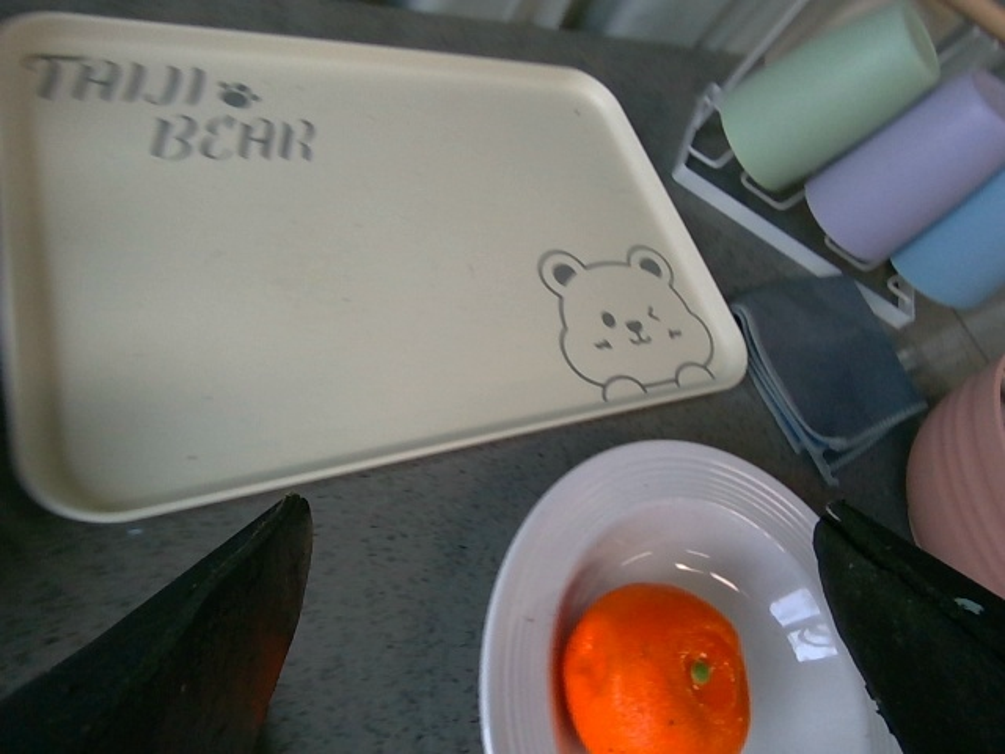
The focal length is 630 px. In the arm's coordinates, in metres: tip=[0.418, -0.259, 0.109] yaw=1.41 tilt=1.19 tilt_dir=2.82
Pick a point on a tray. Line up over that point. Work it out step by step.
Tray: pixel (316, 314)
Where the gripper would land: (328, 700)
Offset right in the image ≈ -0.040 m
Offset up in the image ≈ 0.165 m
Image right, in the arm's axes = (cos(yaw), sin(yaw)) = (cos(1.41), sin(1.41)) = (0.160, 0.987)
Image up, in the arm's axes = (-sin(yaw), cos(yaw)) = (-0.987, 0.160)
Move = offset right × image right + offset up × image up = -0.040 × (0.160, 0.987) + 0.165 × (-0.987, 0.160) = (-0.169, -0.013) m
Goal = tip + move = (0.418, -0.259) + (-0.169, -0.013) = (0.249, -0.272) m
Length of the move = √((-0.169)² + (-0.013)²) = 0.169 m
Lined up to begin with (within 0.02 m)? 0.169 ≥ 0.02, so no
